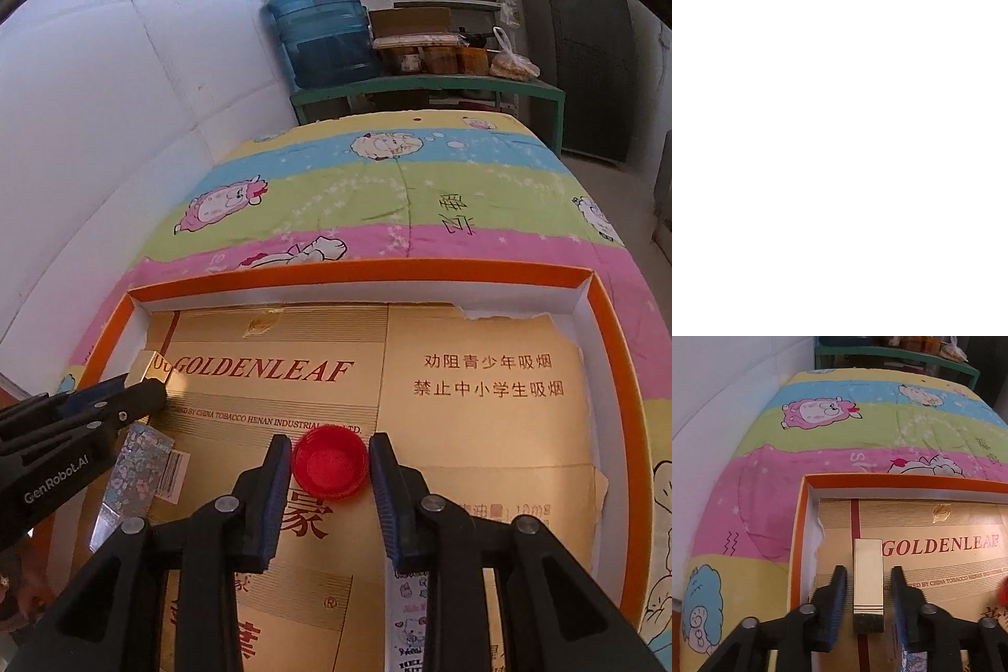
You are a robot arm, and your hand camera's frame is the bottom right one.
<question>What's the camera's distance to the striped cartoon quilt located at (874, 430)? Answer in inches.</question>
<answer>Around 9.2 inches.</answer>
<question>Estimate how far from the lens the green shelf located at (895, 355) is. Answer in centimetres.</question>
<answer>Around 68.3 centimetres.</answer>
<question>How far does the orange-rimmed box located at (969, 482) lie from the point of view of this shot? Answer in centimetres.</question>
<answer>Around 13.8 centimetres.</answer>
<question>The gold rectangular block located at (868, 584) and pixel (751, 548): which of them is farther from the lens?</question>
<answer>Pixel (751, 548).</answer>
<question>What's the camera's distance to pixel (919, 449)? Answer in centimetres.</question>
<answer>Around 20.8 centimetres.</answer>
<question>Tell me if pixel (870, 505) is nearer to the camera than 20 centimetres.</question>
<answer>Yes.</answer>
